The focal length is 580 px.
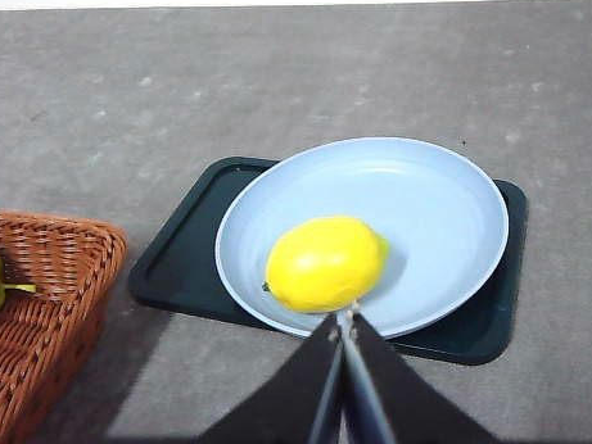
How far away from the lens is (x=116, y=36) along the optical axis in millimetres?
790

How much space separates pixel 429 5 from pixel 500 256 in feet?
1.50

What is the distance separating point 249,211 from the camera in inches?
16.96

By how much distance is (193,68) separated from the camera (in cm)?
68.1

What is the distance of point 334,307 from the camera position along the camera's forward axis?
13.71 inches

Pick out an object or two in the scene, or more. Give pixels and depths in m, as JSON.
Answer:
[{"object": "lemon", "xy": [324, 266], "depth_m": 0.336}, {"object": "plate", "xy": [437, 212], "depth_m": 0.410}]

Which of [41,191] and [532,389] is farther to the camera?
[41,191]

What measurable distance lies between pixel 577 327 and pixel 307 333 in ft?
0.53

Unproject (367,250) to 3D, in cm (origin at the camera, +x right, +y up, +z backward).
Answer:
(4.3, -1.7, -34.3)

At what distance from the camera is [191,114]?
60.3 cm

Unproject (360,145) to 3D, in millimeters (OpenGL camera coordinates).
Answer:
(51, 62, -461)

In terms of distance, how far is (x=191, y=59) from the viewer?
2.295 ft

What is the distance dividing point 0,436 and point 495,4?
0.65 m

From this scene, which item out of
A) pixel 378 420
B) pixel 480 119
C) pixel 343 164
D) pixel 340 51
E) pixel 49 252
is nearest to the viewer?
pixel 378 420

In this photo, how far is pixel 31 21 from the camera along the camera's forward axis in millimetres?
889

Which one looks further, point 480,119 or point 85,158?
point 85,158

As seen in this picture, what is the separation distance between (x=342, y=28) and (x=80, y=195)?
362mm

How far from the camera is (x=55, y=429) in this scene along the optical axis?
35.6 centimetres
